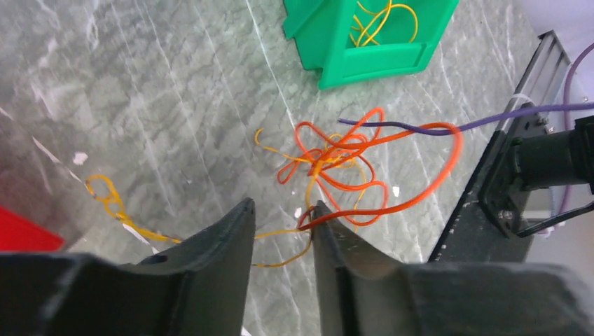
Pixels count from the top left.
Operator: Is the spot at (64, 143) set back farther from the camera than the spot at (552, 244)?
Robot: No
Operator: What's the depth of the spot at (133, 132) in this frame? In mm, please.
Robot: 182mm
Operator: Seen from the camera, which is farther off, the spot at (222, 66) or the spot at (517, 64)?
Robot: The spot at (517, 64)
Operator: Report the point-to-point distance between the spot at (64, 143) and the spot at (133, 132). In mm, please.
Robot: 35mm
Operator: Tell me the distance from the viewpoint to the spot at (136, 144). In mm, please.
Robot: 182mm
Operator: How far from the camera would you say the spot at (204, 256) is? In mm, please.
Robot: 79mm
Operator: How far is it from the spot at (517, 64) over to the spot at (222, 66)? In mm, please.
Robot: 444mm
